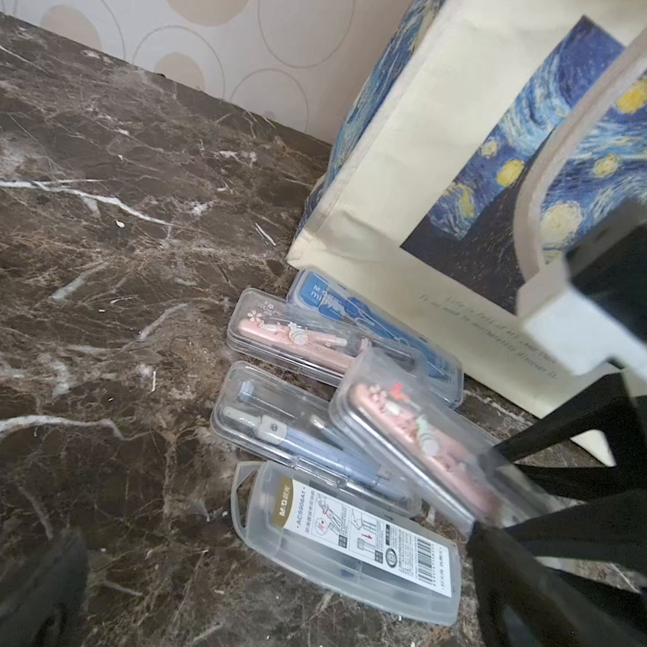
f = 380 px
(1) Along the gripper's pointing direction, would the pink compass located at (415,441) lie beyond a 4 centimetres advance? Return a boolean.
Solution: true
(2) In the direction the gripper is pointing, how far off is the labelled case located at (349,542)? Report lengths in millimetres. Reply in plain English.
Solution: Only counting the approach direction, the labelled case located at (349,542) is forward of the fingertip plane by 70 millimetres.
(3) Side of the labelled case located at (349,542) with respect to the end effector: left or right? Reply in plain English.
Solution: The labelled case located at (349,542) is positioned to the gripper's right.
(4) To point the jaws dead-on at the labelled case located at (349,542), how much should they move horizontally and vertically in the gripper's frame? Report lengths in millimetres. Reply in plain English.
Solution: To center the labelled case located at (349,542) on the tool axis, the gripper moves 38 millimetres right and 94 millimetres down.
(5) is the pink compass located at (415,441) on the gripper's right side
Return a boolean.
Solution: true
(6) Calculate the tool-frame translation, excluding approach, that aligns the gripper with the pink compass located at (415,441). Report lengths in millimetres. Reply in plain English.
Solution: The sideways and vertical offset from the gripper's axis to the pink compass located at (415,441) is 67 millimetres right and 40 millimetres down.
